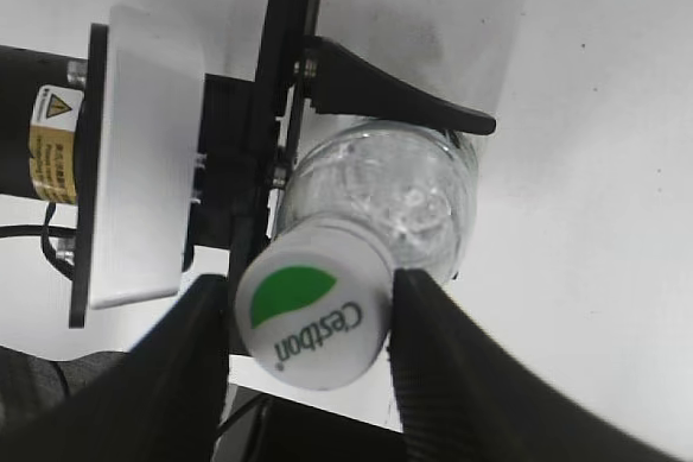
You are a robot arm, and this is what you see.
offset fingertips→the cap located at [313, 308], gripper frame, all three axes
1 millimetre right / 0 millimetres up / 2 millimetres forward
